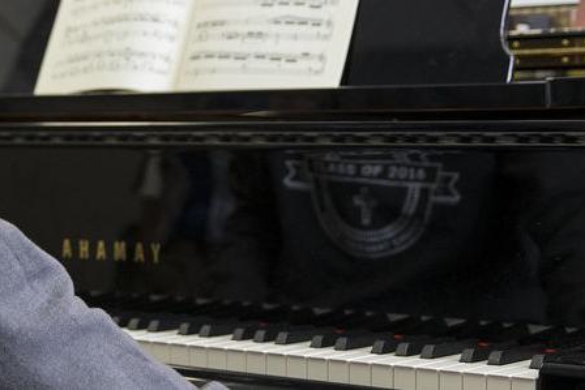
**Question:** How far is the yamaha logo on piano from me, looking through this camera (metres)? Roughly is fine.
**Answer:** 2.8 meters

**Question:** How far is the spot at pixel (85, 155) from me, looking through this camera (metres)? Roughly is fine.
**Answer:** 2.8 meters

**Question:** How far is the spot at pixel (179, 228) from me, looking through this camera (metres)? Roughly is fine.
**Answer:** 2.8 meters

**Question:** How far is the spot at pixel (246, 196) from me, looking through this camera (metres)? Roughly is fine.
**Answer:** 2.7 meters

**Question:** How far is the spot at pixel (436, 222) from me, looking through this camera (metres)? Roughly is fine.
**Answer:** 2.6 meters

